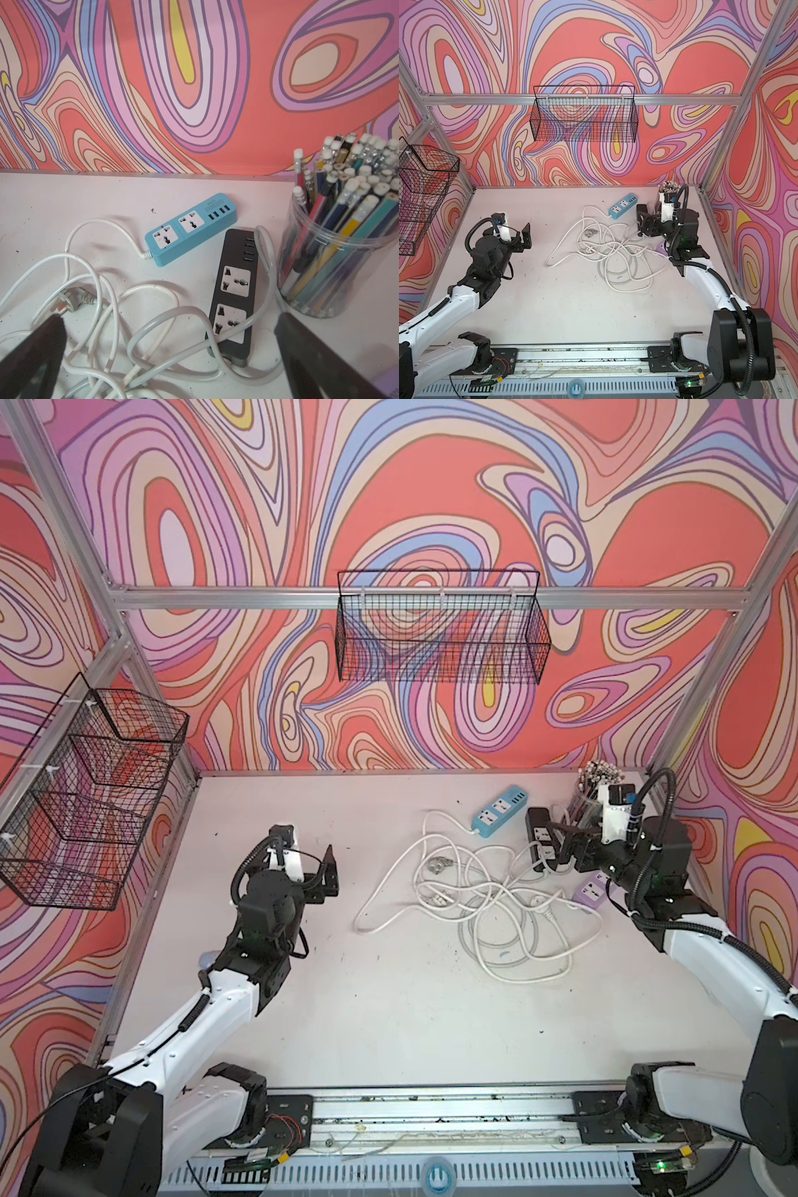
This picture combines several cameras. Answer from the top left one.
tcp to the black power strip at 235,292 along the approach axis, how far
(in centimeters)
To be level with the black power strip at 235,292, the gripper must still advance 14.0 centimeters.
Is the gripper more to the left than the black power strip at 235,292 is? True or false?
true
